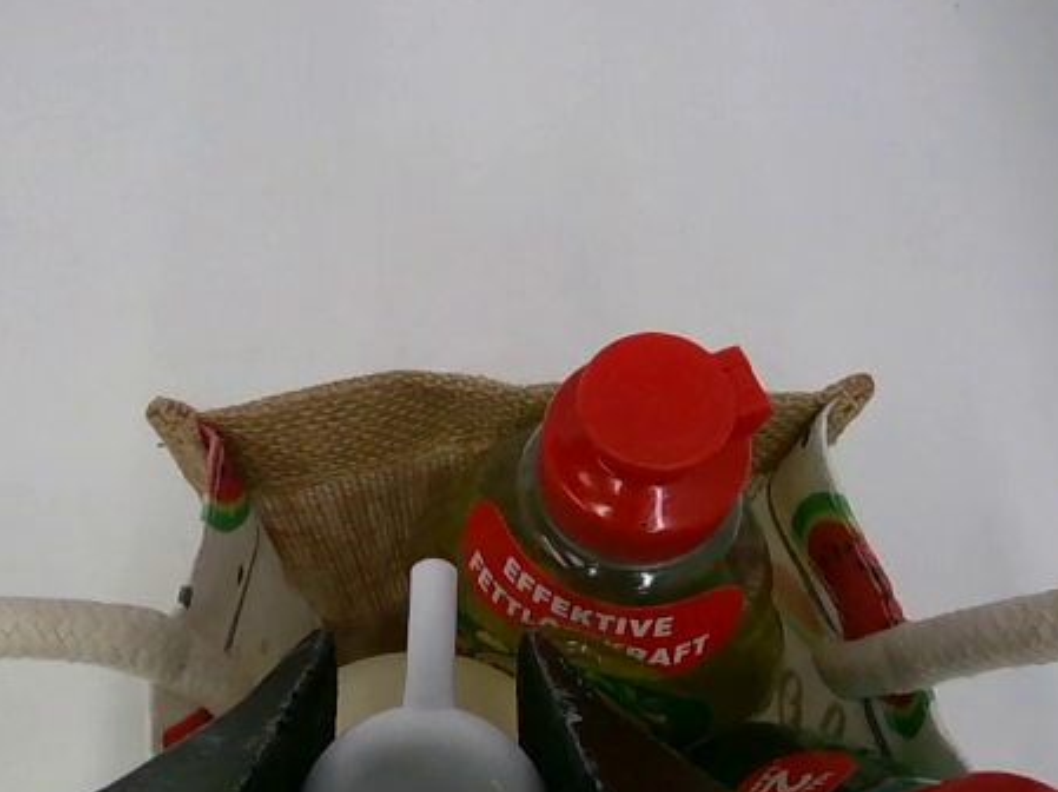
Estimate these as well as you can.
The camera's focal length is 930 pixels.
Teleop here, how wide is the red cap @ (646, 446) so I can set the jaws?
Around 2.9 centimetres.
